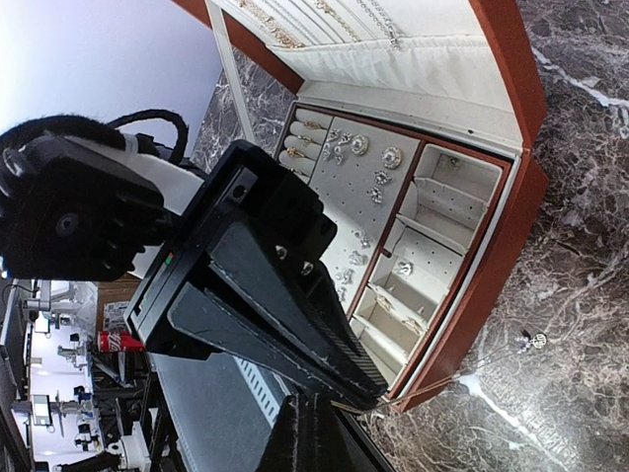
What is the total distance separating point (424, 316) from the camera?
0.641 ft

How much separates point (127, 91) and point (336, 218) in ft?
1.99

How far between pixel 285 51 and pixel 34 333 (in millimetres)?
4306

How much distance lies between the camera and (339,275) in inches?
9.31

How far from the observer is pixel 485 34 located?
9.6cm

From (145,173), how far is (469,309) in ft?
0.58

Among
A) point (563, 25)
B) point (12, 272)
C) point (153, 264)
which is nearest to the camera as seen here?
point (12, 272)

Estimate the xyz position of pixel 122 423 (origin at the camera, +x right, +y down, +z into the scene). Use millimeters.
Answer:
(-1520, 1498, 2116)

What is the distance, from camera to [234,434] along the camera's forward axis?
1.452 feet

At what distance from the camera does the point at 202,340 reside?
11.3cm

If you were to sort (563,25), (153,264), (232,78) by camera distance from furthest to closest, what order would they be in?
(232,78) → (563,25) → (153,264)

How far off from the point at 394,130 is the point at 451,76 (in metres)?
0.06

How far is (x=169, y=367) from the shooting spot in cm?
68.1

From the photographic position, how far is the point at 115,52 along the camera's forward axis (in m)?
0.53

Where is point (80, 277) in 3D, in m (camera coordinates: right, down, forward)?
(-0.069, 0.012, 0.083)

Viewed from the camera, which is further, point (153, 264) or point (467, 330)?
point (467, 330)

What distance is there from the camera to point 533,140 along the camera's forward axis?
5.61 inches

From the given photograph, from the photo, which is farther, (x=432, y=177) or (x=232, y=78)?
(x=232, y=78)

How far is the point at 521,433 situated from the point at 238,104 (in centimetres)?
34.3

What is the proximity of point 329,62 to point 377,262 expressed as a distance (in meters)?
0.15

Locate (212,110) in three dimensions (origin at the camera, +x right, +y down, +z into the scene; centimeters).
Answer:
(-20.6, -25.7, 63.6)

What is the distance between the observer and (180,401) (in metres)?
0.62
